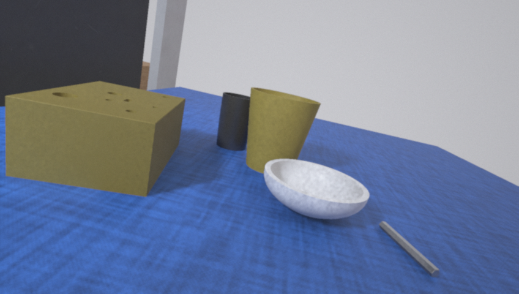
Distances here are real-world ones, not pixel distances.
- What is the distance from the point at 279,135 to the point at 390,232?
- 14cm
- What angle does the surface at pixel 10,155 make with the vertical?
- 0 degrees
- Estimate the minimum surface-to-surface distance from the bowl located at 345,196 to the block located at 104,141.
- 9cm
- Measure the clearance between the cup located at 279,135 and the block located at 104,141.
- 7cm
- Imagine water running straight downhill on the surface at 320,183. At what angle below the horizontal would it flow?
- 47 degrees
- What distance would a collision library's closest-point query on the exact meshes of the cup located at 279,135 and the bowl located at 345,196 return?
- 2cm
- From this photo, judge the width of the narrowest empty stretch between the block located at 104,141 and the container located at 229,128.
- 5cm
